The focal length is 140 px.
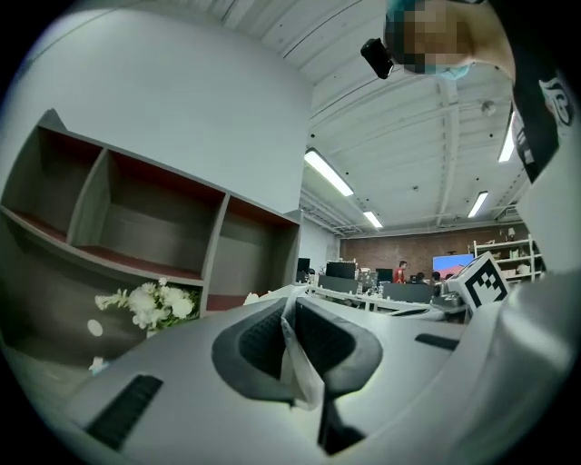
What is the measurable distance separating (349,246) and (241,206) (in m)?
5.308

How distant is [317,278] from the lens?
275.3cm

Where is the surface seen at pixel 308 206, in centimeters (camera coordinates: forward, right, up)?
(370.5, 47.2, 71.8)

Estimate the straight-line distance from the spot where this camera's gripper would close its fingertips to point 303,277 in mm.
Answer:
2915

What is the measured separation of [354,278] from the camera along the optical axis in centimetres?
219.3

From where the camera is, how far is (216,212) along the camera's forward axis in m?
0.323

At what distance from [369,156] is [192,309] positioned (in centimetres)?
253.2

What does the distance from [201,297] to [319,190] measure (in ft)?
9.920

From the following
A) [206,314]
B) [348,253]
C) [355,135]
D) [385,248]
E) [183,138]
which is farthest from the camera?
[348,253]

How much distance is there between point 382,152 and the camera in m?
1.663

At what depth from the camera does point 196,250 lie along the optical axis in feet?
1.115

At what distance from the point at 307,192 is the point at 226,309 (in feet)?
9.713

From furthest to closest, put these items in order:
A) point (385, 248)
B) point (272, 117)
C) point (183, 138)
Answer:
point (385, 248) > point (272, 117) > point (183, 138)

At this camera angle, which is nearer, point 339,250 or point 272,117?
point 272,117

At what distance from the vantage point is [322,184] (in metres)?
2.718

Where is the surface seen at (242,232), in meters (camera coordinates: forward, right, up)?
(0.449, -0.163, 0.002)

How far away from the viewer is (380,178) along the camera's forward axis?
7.279ft

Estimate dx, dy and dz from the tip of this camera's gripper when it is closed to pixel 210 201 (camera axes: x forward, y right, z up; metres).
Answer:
(0.235, -0.233, 0.141)

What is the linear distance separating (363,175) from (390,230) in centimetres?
304.7

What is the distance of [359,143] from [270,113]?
5.379 ft

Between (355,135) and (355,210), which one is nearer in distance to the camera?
(355,135)

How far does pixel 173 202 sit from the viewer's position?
0.304 metres

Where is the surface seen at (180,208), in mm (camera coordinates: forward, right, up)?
(316, -307, 67)

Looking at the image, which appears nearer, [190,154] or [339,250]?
[190,154]

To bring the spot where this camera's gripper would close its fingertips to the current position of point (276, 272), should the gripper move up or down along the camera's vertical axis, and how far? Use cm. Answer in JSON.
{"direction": "down", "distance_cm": 9.3}

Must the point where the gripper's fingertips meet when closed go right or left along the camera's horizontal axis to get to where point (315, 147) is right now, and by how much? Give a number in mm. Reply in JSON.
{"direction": "right", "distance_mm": 363}

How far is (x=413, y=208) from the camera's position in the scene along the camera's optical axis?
2.848 m
